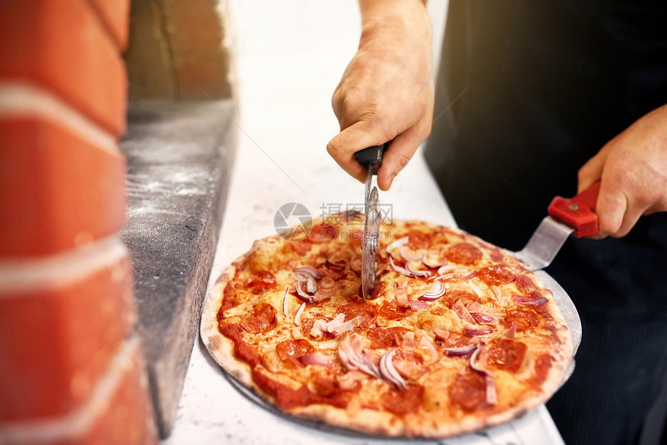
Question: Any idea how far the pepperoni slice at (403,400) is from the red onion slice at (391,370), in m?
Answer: Roughly 0.026 metres in a straight line.

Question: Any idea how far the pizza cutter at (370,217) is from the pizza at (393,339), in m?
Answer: Roughly 0.117 metres in a straight line.

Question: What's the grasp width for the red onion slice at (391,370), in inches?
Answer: Probably around 0.5 inches.

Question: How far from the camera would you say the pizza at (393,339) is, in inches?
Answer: 19.4 inches from the camera.

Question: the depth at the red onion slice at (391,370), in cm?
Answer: 45.4 centimetres from the camera.

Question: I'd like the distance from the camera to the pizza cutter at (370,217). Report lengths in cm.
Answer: 54.5 centimetres, roughly.

